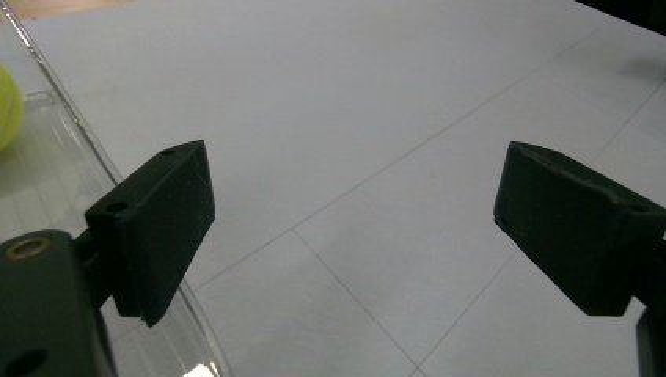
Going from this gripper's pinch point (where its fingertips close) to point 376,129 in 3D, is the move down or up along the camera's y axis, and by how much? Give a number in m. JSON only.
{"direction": "up", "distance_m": 0.039}

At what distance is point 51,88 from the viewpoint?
9.06 inches

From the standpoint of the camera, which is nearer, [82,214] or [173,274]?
[173,274]

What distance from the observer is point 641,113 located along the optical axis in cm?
31.7

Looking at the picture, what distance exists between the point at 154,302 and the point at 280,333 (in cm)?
9.4

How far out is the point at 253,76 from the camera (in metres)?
0.271

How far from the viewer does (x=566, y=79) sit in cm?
34.0

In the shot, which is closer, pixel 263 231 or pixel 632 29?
pixel 263 231

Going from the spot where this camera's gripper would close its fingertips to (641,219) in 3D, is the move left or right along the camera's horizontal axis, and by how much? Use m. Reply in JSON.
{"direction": "right", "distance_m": 0.052}

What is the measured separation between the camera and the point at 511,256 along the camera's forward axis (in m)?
0.196

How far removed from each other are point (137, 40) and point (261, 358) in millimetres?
277

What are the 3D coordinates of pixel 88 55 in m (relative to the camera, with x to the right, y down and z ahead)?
(-0.189, -0.103, 0.261)

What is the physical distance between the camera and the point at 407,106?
0.274 meters

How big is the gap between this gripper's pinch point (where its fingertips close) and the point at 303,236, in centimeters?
8.6

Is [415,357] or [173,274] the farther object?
[415,357]

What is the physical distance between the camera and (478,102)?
292 millimetres

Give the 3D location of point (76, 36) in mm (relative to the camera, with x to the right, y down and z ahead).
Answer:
(-210, -124, 277)

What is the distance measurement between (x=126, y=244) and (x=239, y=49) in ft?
0.876

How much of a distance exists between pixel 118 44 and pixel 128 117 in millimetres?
97

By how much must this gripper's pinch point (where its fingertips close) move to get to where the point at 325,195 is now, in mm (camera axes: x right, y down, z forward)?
(-9, 9, 97)

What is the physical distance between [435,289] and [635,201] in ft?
0.403

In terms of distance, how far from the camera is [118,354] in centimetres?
13.8

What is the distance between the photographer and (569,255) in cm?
7.4

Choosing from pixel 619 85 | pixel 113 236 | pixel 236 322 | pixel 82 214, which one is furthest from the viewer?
pixel 619 85

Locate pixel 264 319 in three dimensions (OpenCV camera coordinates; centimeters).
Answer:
(-3.1, 6.0, 15.5)

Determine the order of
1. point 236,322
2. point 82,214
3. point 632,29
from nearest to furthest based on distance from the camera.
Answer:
point 236,322 → point 82,214 → point 632,29

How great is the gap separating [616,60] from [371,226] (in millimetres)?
391
